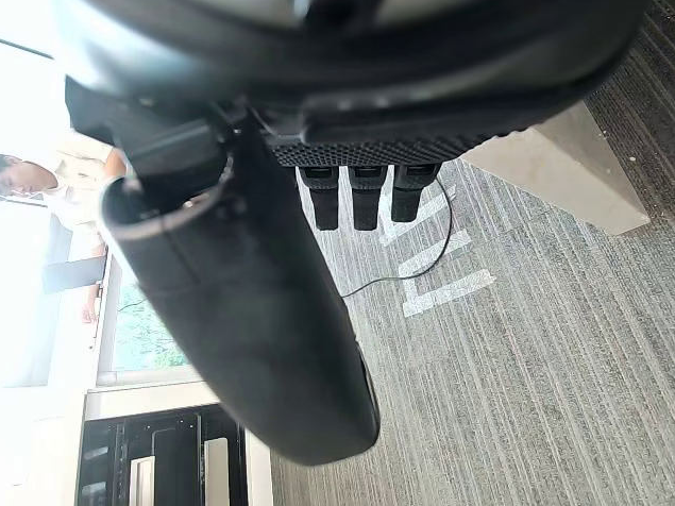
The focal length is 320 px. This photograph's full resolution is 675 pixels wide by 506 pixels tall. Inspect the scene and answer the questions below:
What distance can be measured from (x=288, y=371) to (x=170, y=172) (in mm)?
43

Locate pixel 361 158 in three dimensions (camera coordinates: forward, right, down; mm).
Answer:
(94, 7, -27)

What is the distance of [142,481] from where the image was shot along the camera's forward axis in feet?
3.265

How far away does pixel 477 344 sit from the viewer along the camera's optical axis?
2.650ft

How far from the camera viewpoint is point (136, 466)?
1022 mm

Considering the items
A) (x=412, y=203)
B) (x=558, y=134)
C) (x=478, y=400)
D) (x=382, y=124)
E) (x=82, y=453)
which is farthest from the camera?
(x=82, y=453)

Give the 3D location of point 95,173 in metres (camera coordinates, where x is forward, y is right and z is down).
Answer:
(1.590, -1.185, -0.387)

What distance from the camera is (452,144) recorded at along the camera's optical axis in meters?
0.079

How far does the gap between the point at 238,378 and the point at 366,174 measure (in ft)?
0.317

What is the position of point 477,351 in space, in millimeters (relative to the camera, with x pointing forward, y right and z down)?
(806, 355, 250)

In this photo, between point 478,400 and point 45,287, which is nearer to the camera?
point 478,400

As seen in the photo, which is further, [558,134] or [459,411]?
[459,411]

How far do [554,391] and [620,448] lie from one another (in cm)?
13.3

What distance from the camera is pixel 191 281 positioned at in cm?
5.5

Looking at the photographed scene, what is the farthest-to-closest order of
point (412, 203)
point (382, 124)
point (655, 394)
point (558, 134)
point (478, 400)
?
point (478, 400) > point (655, 394) > point (558, 134) > point (412, 203) > point (382, 124)

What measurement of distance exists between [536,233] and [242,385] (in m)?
0.811

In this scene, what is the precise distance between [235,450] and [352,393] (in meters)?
1.462

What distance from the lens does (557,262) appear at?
680 mm

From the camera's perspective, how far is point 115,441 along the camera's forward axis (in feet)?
4.146

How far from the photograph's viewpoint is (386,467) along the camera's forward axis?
1012 mm

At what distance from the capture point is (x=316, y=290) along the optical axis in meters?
0.065

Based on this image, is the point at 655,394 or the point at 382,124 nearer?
the point at 382,124
